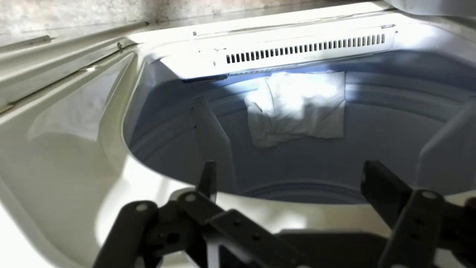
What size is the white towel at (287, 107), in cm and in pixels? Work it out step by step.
Real span ≈ 26.6 cm
Edges: (247, 113), (345, 100)
Span in the image = sqrt((345 - 247)^2 + (113 - 100)^2) = 99 px
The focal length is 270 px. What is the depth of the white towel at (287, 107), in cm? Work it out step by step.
Distance from the camera = focal length * real span / span in the image = 270 * 26.6 / 99 = 72.5 cm
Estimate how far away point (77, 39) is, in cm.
47.4
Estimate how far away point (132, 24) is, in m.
0.830
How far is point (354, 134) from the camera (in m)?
0.775
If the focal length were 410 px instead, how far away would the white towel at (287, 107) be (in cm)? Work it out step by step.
Distance from the camera = focal length * real span / span in the image = 410 * 26.6 / 99 = 110.2 cm
